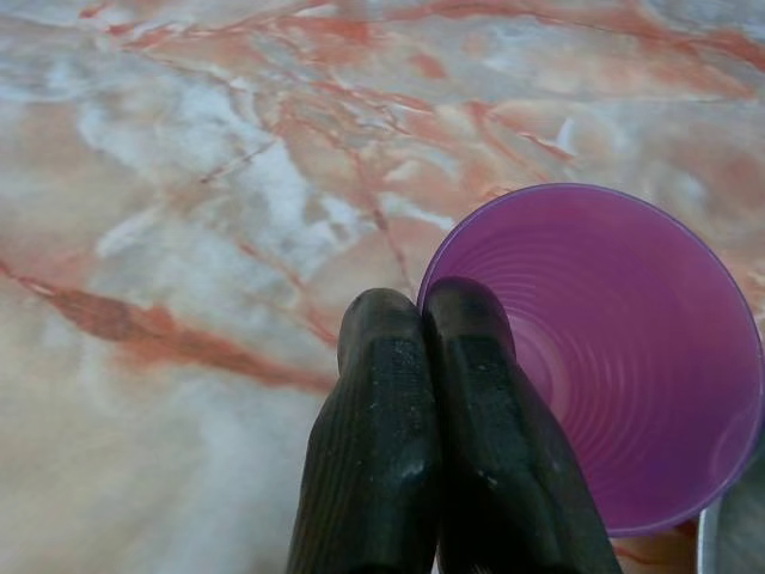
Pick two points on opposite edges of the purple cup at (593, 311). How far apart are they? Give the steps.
Actual size ≈ 7.8 cm
Opposite edges: (498, 197), (733, 479)
Apparent size = √((733 - 498)² + (479 - 197)²) = 367 px
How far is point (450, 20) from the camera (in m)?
0.325
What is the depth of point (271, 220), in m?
0.213
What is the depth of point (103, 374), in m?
0.167
